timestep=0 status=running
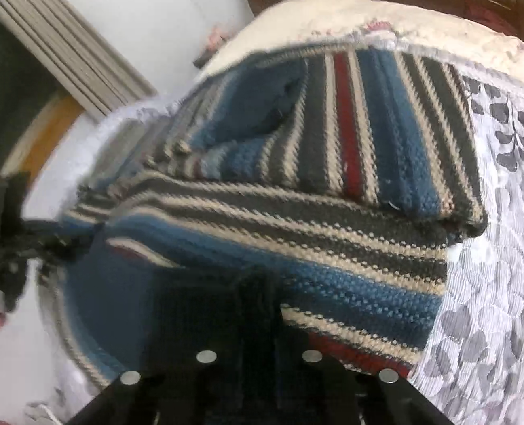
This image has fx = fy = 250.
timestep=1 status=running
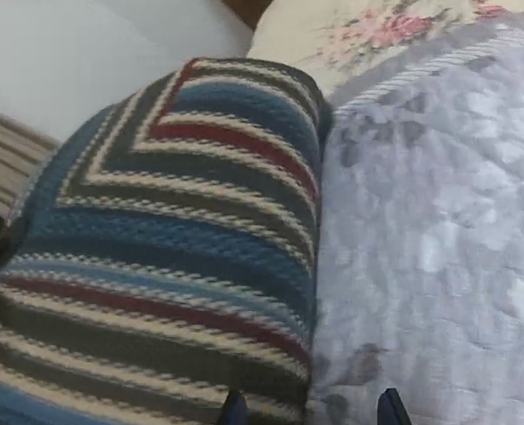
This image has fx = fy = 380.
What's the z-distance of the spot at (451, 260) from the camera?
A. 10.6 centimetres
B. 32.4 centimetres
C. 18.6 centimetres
C
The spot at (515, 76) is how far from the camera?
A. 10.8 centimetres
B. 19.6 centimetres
B
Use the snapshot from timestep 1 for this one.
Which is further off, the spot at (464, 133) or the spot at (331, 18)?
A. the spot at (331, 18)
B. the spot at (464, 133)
A
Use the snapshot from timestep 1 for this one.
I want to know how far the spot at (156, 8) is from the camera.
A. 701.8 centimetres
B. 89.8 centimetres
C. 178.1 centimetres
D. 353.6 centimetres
C
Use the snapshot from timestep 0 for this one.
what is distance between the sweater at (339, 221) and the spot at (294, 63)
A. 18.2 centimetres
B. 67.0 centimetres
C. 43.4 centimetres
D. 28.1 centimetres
A
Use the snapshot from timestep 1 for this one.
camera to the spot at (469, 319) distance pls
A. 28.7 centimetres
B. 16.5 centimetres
B
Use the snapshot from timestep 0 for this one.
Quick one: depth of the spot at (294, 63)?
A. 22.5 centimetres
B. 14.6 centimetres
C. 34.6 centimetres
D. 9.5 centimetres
A
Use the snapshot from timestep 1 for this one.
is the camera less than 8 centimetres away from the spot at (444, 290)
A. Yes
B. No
B
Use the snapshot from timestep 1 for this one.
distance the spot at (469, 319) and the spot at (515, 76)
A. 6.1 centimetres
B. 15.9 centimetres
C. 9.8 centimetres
B
